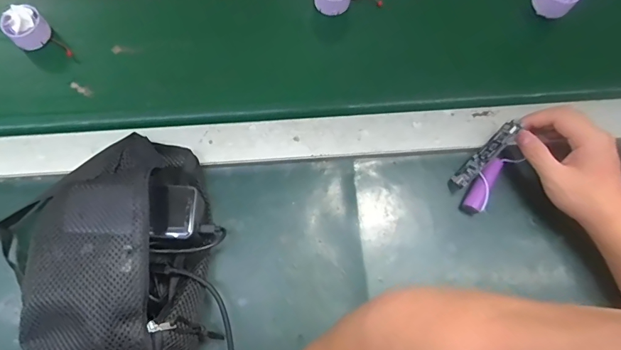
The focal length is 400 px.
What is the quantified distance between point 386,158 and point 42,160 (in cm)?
39.1

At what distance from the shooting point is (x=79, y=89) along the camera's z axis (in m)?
0.478

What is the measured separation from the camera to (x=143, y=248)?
34.8 cm

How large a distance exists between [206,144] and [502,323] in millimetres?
385

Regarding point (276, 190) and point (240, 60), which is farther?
point (240, 60)

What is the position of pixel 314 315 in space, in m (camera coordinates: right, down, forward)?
(0.003, 0.147, 0.417)

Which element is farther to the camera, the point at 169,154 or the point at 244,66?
the point at 244,66

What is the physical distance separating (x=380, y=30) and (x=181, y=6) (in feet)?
0.842

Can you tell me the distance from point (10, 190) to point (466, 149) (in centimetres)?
52.0

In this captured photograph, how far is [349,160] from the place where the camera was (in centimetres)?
46.7

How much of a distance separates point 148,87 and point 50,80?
0.126 m

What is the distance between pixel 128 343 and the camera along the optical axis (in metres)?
0.329

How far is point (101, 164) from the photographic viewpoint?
17.14 inches

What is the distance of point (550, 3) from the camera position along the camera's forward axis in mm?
514

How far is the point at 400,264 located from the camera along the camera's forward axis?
43.0cm

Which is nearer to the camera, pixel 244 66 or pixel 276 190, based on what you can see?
pixel 276 190

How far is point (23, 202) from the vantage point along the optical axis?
431 mm

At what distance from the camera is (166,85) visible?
0.484m

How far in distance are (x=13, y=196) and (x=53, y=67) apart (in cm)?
16.8

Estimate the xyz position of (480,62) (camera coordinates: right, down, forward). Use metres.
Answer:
(0.244, -0.161, 0.606)

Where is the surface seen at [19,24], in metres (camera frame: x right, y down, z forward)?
(-0.349, -0.180, 0.468)
